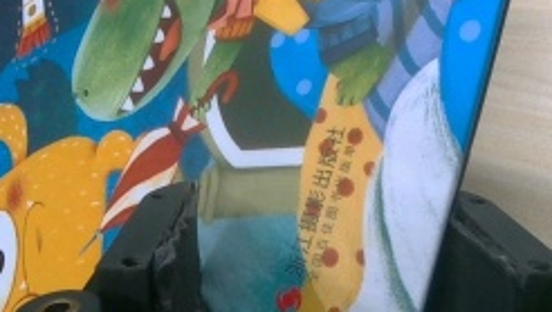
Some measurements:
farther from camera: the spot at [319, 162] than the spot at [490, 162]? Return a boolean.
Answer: False
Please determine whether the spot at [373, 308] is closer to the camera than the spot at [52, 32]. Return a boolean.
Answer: True
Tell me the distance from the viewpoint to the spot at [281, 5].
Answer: The z-distance from the camera to the spot at [281, 5] is 0.099 m.
